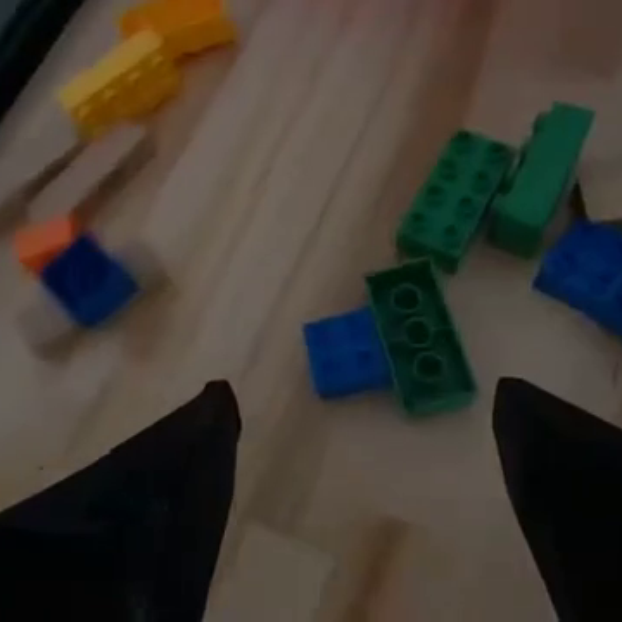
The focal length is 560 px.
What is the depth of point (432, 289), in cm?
24.5
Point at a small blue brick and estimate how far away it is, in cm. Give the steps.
Location: (348, 363)
Opposite edges: (334, 317), (355, 390)
Span in the image = √((355 - 334)² + (390 - 317)²) = 76 px
True span ≈ 3.3 cm
Distance = focal length × true span / span in the image = 560 × 3.3 / 76 = 24.3 cm
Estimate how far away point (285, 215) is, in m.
0.29
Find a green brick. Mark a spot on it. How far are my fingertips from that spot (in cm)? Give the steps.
Where the fingertips would meet: pixel (375, 413), depth ≈ 11.0 cm
Green brick: pixel (432, 377), depth ≈ 23.1 cm
Ahead = object depth - fingertip depth = 23.1 - 11.0 = 12.1 cm
Right of the fingertips ≈ 3.5 cm
Down from the fingertips ≈ 0.6 cm
Total distance = √(ahead² + right² + down²) = √(12.1² + 3.5² + 0.6²) = 12.6 cm
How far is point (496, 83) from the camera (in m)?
0.30
